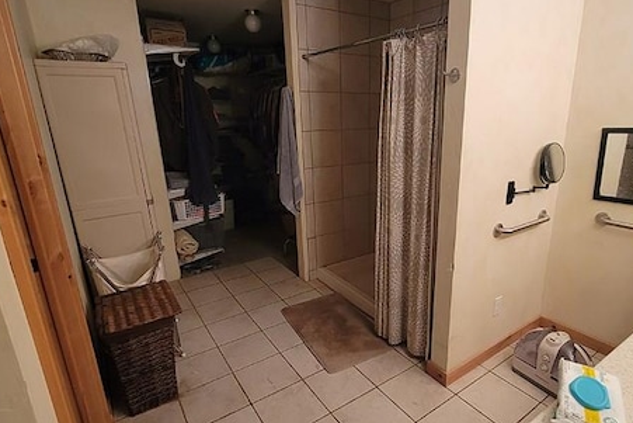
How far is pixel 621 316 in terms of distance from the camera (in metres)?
1.79

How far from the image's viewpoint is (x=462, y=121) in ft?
4.96

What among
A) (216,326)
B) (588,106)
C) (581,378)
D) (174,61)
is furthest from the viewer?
(174,61)

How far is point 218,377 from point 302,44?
233 cm

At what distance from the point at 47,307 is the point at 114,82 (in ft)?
5.69

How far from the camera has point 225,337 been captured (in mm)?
2403

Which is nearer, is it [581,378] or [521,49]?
[581,378]

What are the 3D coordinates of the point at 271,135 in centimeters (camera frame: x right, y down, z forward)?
(-37, -66, 338)

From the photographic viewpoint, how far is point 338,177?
3.19 metres

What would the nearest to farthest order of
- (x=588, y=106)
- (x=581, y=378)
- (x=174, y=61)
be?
(x=581, y=378) → (x=588, y=106) → (x=174, y=61)

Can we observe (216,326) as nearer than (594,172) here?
No

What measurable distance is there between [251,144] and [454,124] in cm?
350

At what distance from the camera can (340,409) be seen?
1715 mm

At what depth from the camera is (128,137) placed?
2766mm

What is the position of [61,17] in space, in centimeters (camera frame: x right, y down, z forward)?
(-159, -121, 264)

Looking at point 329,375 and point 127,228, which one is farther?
point 127,228

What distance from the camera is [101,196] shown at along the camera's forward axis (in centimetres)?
269

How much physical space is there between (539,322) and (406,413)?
122 centimetres

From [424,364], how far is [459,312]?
1.46 ft

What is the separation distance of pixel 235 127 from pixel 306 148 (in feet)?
7.23

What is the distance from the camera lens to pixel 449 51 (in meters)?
1.54

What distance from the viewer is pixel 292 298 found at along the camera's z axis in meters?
2.87

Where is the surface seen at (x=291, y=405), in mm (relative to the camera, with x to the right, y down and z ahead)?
(-120, 985, 1777)
